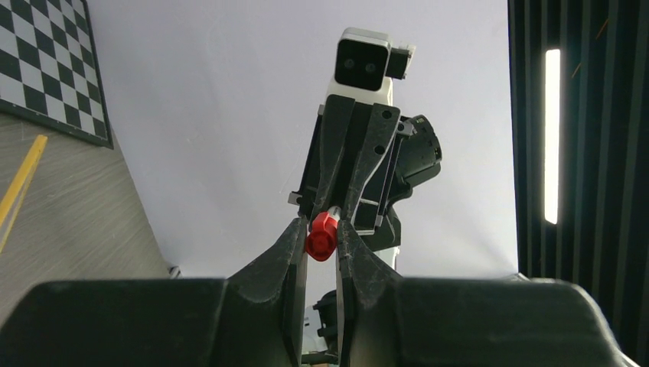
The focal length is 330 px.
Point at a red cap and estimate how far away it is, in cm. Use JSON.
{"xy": [320, 238], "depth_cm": 12.7}
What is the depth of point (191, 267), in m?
0.845
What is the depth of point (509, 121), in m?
0.813
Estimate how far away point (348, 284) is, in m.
0.077
